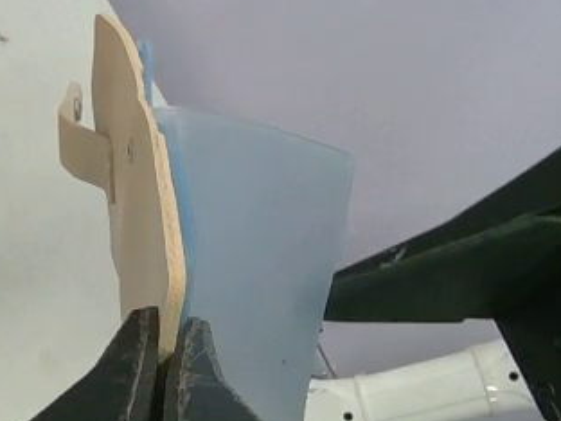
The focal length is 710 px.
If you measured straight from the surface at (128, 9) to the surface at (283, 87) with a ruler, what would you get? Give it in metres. 0.203
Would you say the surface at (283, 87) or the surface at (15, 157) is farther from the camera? surface at (283, 87)
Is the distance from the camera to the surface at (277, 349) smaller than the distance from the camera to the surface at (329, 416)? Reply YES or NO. YES.
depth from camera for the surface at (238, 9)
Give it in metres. 0.777
